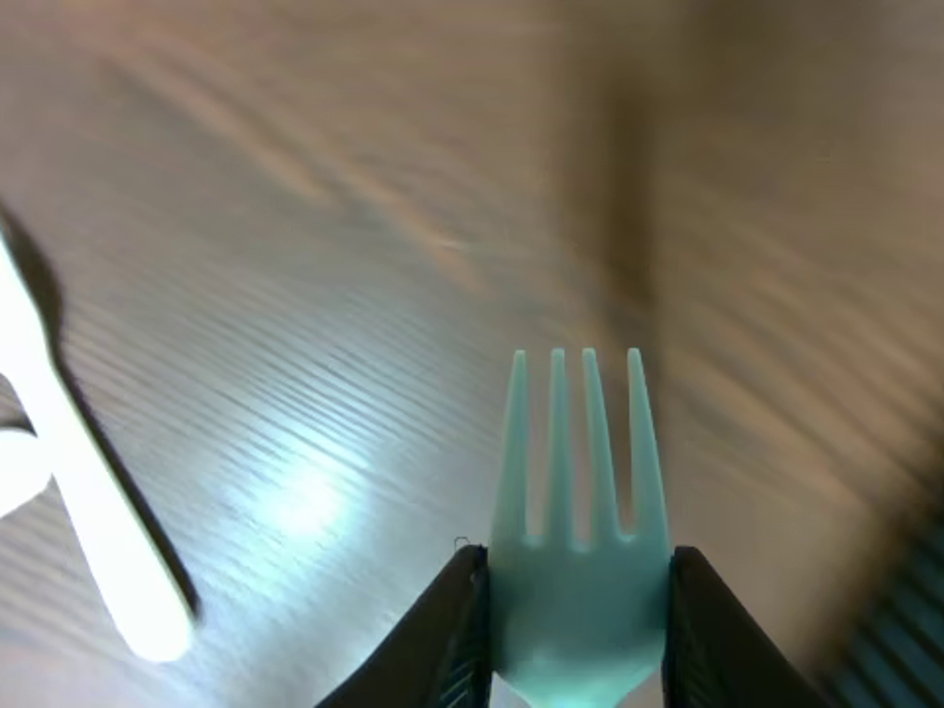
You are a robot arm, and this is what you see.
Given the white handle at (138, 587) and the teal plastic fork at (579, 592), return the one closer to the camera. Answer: teal plastic fork
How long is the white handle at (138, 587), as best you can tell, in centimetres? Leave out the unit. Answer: 10.8
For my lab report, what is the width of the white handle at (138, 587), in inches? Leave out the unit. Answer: 0.8
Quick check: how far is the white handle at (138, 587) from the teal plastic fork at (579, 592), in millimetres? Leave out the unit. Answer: 203
